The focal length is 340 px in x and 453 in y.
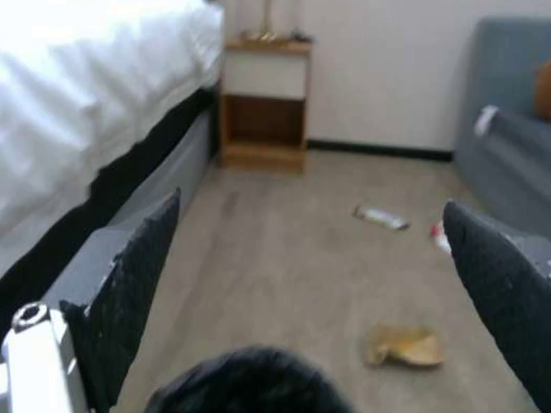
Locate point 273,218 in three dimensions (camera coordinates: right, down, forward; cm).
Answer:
(-0.5, 3.3, 130.8)

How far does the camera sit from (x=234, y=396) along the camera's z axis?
42.5 cm

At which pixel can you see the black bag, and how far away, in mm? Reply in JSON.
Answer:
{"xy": [250, 395], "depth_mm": 428}

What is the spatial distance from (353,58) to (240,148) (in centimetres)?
69.6

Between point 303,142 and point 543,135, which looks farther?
point 303,142

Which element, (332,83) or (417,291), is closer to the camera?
(417,291)

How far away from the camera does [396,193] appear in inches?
60.64

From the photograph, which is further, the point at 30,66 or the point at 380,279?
the point at 380,279

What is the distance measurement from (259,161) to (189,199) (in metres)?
0.435

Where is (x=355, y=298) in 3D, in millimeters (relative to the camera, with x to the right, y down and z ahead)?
(233, 200, 981)

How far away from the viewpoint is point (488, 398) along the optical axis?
2.445ft

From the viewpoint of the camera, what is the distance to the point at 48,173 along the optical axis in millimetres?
522

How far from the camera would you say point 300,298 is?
0.968 metres

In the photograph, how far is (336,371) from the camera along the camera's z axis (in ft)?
2.576

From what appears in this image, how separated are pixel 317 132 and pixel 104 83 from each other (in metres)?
1.358

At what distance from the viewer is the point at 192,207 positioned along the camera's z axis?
132.4 cm

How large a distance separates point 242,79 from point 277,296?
830mm

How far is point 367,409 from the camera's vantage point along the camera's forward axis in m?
0.715
